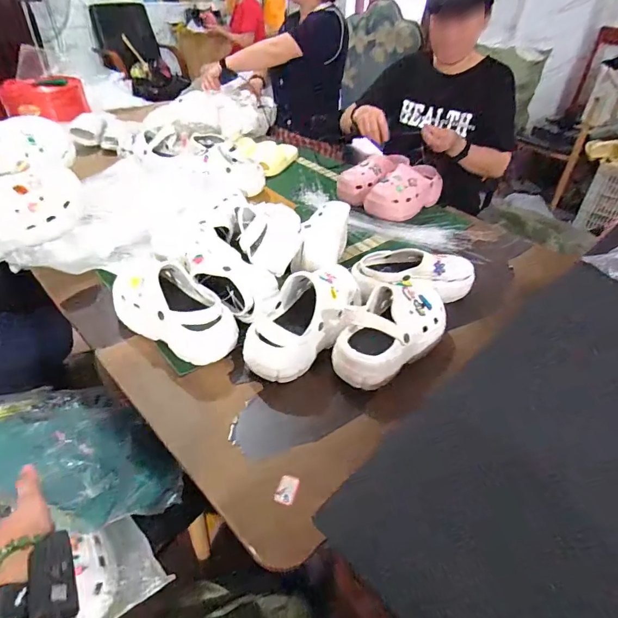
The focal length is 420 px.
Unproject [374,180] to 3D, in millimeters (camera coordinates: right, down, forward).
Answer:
(171, -337, 1094)

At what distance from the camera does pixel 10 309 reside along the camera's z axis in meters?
0.889

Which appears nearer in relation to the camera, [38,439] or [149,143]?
[38,439]

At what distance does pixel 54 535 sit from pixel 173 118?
3.658 feet

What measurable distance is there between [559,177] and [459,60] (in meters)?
1.685

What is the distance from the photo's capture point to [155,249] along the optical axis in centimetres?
81.2

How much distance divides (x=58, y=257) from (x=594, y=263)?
1039 mm

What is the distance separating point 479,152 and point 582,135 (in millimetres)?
1556

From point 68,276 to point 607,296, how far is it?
3.291 feet

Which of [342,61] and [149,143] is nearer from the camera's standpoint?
[149,143]

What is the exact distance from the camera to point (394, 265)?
2.737 feet

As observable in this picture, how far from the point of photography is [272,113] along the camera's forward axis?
162.5 cm

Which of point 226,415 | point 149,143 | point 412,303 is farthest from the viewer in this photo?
point 149,143

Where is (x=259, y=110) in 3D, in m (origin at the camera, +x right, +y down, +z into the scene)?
(-0.188, -0.756, 1.586)

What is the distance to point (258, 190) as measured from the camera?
1151mm

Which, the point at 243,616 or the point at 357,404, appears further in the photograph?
the point at 243,616

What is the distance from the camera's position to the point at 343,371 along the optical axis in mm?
626

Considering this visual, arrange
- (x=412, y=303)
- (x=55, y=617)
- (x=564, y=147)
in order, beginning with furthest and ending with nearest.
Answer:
(x=564, y=147) > (x=412, y=303) > (x=55, y=617)

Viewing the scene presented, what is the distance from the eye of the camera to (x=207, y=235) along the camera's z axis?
805 millimetres

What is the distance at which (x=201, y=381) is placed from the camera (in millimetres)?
646

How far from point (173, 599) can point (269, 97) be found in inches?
66.62

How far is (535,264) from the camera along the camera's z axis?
90.6 centimetres

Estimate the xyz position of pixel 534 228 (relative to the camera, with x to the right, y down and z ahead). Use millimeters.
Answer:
(613, -220, 1132)
